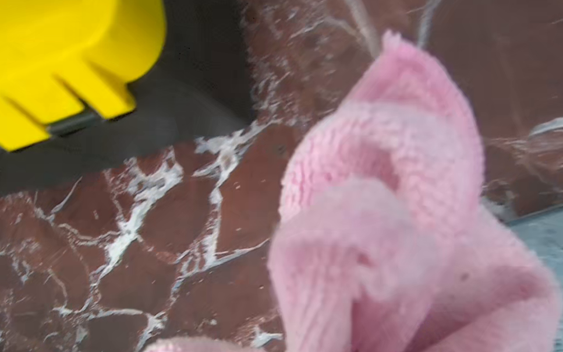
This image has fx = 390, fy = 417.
[INFO] the spot at (337, 61) camera distance (millimetres): 285
[INFO] closer to viewer the spot at (218, 189) vs the spot at (10, 340): spot at (218, 189)
[INFO] which nearer the spot at (107, 268) vs the spot at (110, 141): spot at (110, 141)
